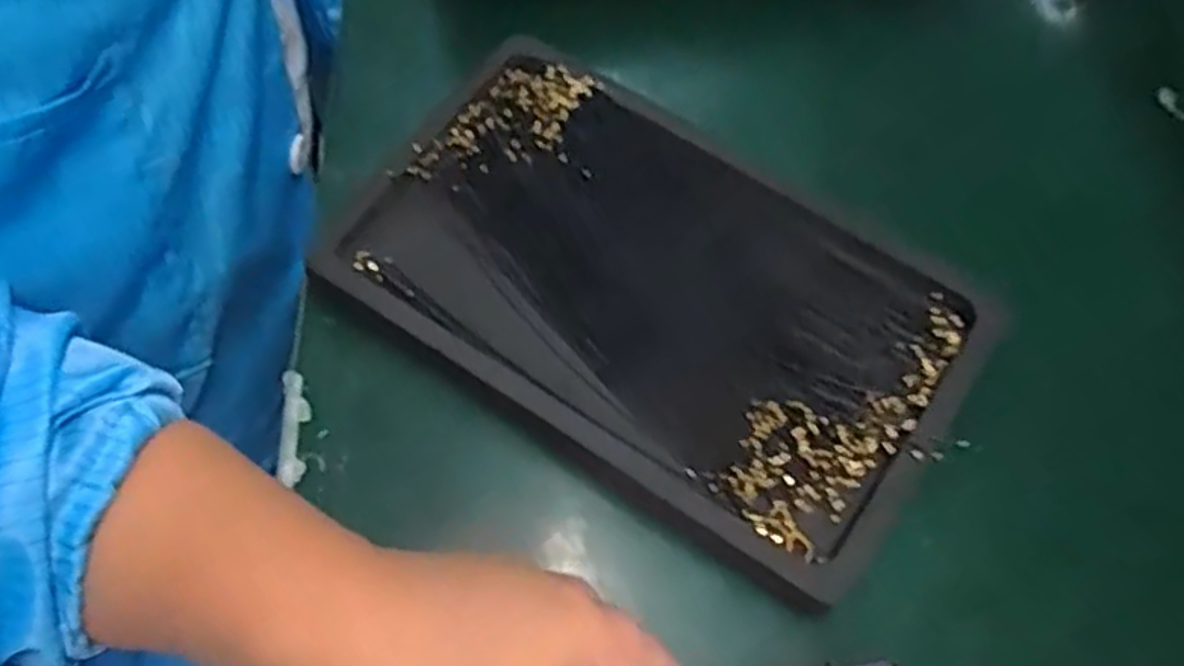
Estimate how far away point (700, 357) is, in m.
0.370
